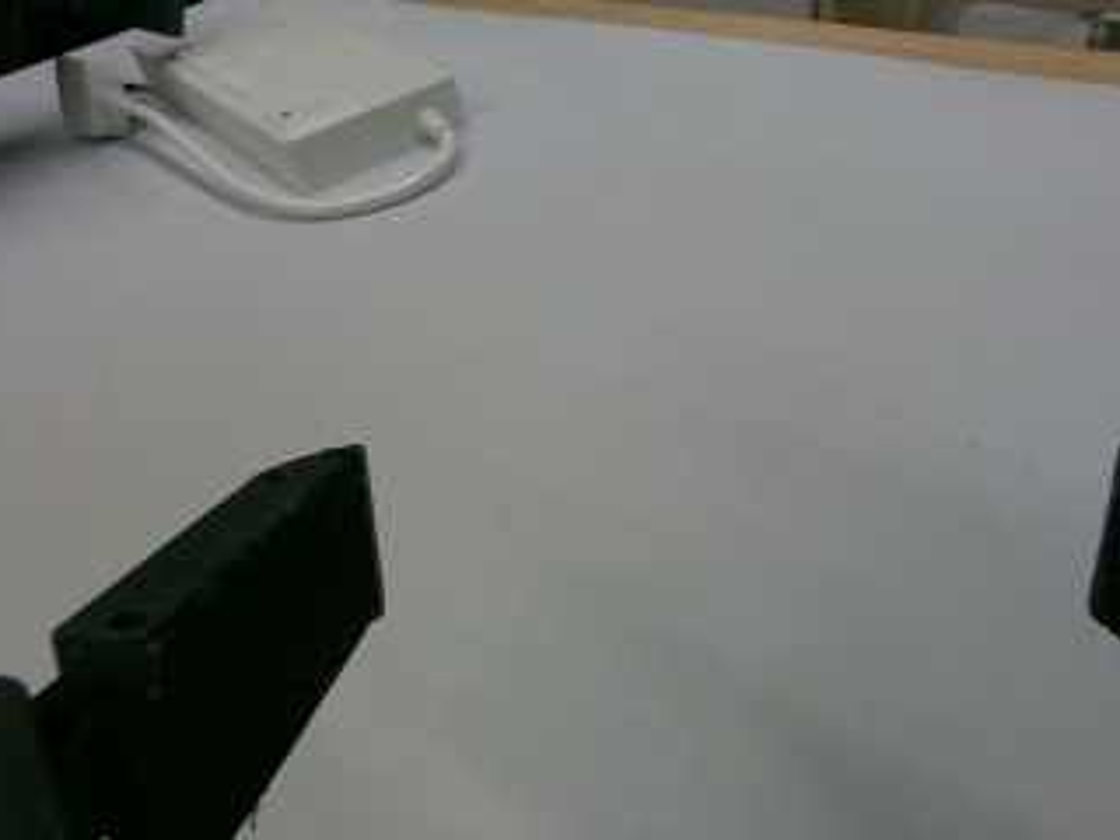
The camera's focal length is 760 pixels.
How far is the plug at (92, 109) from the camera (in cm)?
35.9
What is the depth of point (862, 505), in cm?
18.2
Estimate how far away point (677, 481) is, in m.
0.193
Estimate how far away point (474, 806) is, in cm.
14.1
